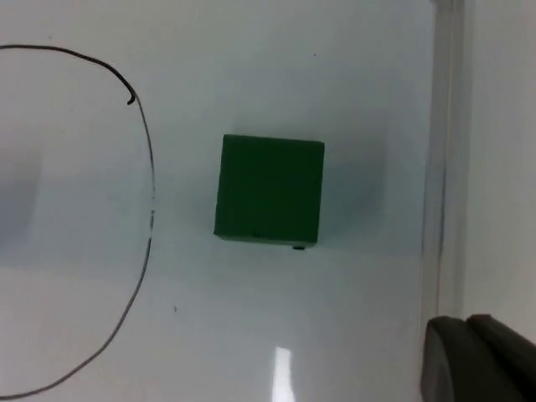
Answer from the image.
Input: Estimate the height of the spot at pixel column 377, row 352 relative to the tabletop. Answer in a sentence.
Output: Its height is 0.0 cm.
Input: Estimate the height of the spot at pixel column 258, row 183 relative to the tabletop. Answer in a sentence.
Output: It's 5.2 cm up.
